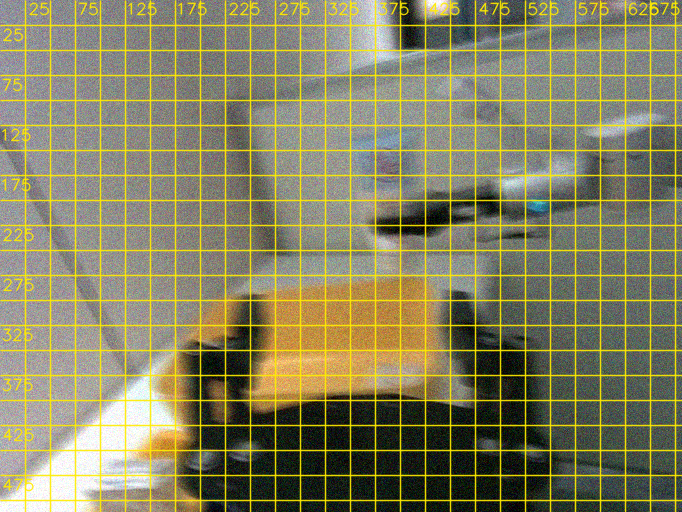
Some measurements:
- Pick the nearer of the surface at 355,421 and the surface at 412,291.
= surface at 355,421
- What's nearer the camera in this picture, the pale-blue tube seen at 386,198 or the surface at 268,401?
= surface at 268,401
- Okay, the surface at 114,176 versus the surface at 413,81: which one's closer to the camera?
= surface at 114,176
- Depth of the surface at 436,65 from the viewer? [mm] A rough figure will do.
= 681
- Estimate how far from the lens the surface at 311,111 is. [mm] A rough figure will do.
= 781
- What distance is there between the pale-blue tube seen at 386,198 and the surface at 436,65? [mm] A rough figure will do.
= 332
